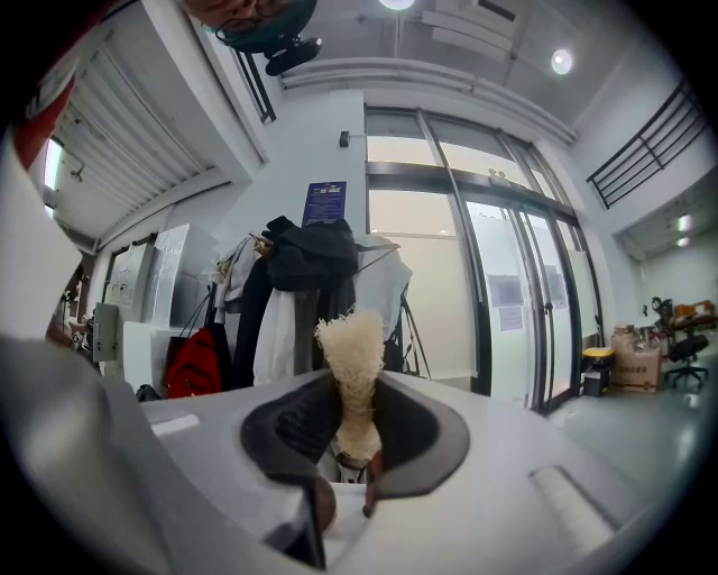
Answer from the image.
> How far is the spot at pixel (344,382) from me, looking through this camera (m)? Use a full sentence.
From the lens, the spot at pixel (344,382) is about 0.086 m away.
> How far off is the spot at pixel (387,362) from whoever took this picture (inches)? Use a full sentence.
The camera is separated from the spot at pixel (387,362) by 26.1 in.
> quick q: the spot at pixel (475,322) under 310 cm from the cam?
Yes.
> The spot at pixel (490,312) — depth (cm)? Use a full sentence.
The spot at pixel (490,312) appears at a camera distance of 129.1 cm.
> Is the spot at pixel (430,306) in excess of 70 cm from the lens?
Yes.
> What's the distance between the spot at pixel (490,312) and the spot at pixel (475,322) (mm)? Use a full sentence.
The Euclidean distance from the spot at pixel (490,312) to the spot at pixel (475,322) measures 202 mm.
